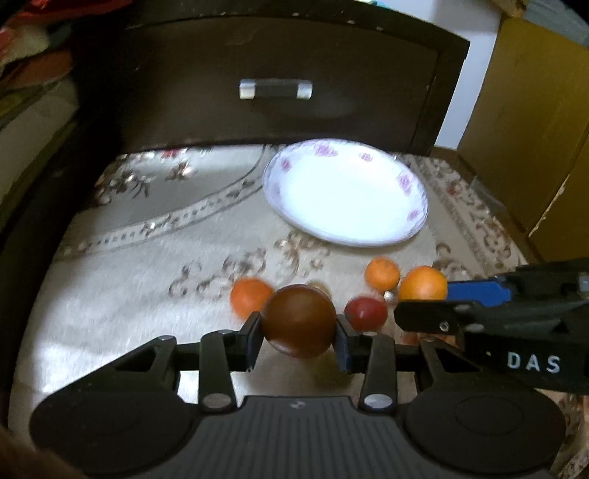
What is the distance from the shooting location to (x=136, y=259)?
0.740 feet

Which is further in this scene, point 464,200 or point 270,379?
point 464,200

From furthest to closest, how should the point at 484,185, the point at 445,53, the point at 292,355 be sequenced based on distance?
1. the point at 484,185
2. the point at 445,53
3. the point at 292,355

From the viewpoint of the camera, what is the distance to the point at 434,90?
0.309m

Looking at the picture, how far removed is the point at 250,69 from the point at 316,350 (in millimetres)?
314

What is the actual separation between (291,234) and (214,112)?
198 mm

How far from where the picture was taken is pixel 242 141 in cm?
35.4

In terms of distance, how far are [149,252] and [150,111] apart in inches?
7.96

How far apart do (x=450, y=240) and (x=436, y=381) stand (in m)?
0.265

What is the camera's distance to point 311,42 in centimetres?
25.5

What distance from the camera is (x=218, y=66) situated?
0.263 meters

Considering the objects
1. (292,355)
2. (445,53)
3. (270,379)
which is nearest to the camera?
(292,355)

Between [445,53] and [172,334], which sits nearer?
[172,334]

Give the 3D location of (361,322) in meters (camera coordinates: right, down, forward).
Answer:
(0.048, 0.049, 0.194)

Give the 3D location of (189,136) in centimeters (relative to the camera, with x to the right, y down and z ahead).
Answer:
(-14.7, -16.3, 33.1)

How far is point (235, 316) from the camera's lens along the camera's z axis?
0.673ft

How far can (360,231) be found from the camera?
10.51 inches

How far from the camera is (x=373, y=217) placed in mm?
284

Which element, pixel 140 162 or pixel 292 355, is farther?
pixel 140 162

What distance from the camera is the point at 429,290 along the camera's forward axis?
154 mm

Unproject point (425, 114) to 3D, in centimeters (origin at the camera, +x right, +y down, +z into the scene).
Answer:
(19.5, -21.4, 34.3)

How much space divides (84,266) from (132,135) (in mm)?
204

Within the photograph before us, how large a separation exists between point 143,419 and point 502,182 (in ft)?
3.081
